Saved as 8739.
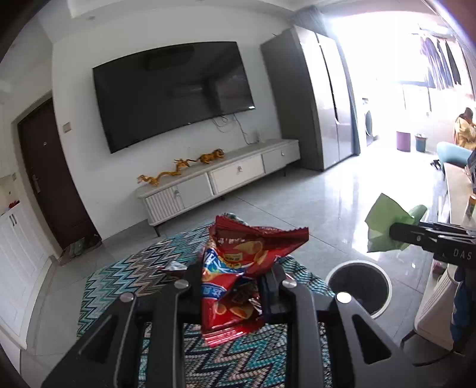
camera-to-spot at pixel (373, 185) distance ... 1.42 m.
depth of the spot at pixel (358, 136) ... 2.12 m.
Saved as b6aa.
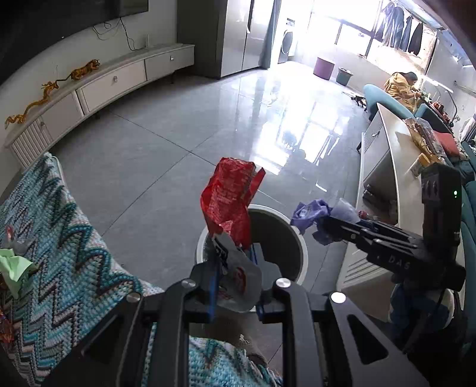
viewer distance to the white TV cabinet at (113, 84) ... 0.92 m.
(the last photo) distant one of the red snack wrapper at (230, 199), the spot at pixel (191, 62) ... The spot at pixel (191, 62).
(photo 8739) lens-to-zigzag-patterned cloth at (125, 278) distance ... 0.42 m.
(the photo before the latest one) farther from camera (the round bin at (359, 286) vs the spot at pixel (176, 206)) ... The spot at pixel (176, 206).
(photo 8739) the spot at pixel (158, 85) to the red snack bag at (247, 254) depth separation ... 1.22 m.
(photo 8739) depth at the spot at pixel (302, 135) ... 1.95 m.
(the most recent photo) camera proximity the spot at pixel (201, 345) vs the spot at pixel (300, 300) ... The spot at pixel (300, 300).
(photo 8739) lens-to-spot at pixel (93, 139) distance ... 1.20 m.
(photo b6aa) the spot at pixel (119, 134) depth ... 0.96 m.
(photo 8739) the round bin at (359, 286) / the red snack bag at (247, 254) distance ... 0.70 m.
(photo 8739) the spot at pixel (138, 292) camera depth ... 0.37 m.
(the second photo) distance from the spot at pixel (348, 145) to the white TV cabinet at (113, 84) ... 1.85 m.
